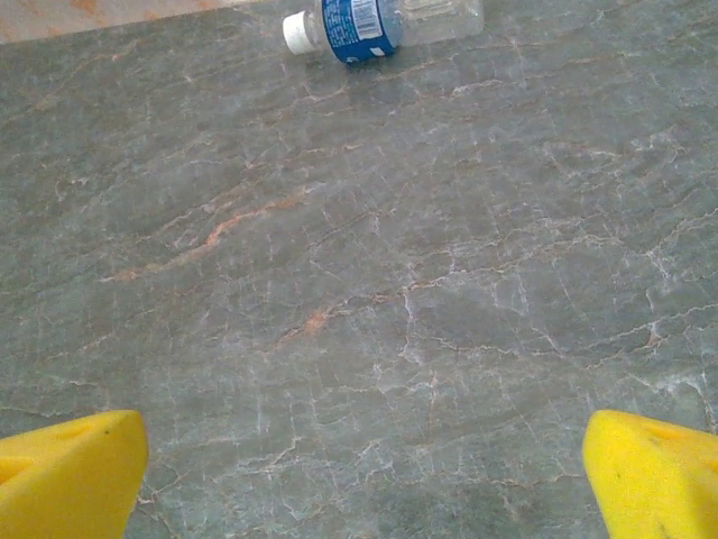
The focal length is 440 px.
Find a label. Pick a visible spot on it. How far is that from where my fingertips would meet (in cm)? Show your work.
Where the fingertips would meet: at (365, 430), depth ≈ 9.3 cm
Label: at (357, 38), depth ≈ 33.8 cm
Forward = object depth - fingertip depth = 33.8 - 9.3 = 24.5 cm
Right of the fingertips ≈ -0.5 cm
Down from the fingertips ≈ -21.1 cm
Straight-line distance = √(forward² + right² + down²) = √(24.5² + (-0.5)² + (-21.1)²) = 32.3 cm
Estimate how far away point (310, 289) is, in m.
0.297
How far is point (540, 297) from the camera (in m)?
0.260
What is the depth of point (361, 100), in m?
0.359
